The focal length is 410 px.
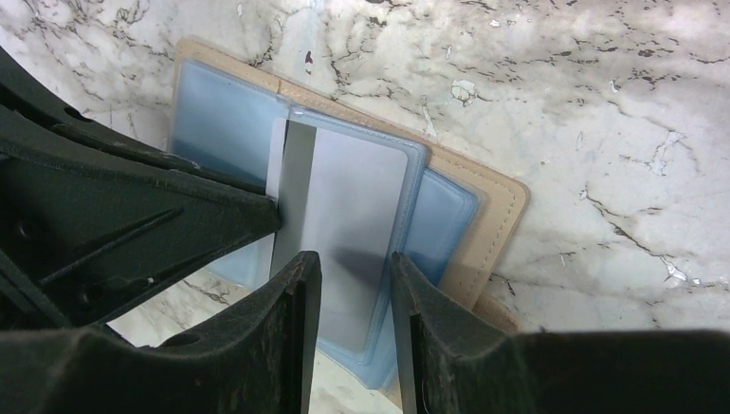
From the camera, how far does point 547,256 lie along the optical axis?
131 millimetres

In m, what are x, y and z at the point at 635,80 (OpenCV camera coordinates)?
(0.073, -0.034, 0.109)

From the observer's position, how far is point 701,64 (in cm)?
10.2

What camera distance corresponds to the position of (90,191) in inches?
5.28

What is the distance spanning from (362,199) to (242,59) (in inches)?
3.19

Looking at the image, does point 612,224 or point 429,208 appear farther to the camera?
point 429,208

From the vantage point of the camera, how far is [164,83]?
198 mm

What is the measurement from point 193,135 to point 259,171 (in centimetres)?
4.2

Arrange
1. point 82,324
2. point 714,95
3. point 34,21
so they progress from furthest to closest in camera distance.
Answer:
point 34,21, point 82,324, point 714,95

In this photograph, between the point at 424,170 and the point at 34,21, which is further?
the point at 34,21

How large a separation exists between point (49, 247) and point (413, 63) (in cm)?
13.6

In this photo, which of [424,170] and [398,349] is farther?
[424,170]

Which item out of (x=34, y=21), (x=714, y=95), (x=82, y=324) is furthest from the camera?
(x=34, y=21)

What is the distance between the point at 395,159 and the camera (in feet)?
0.47

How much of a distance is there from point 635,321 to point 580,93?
7.0 centimetres

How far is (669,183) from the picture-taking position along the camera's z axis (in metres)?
0.11

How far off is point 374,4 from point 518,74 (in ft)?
0.18

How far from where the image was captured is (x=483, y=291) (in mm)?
144

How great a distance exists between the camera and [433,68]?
0.14m

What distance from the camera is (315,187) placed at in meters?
0.16

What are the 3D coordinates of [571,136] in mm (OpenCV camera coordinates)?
(61, -21, 120)

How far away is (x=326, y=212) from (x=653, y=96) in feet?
0.35

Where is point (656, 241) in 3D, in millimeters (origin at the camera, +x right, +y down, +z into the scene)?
(83, 10, 115)
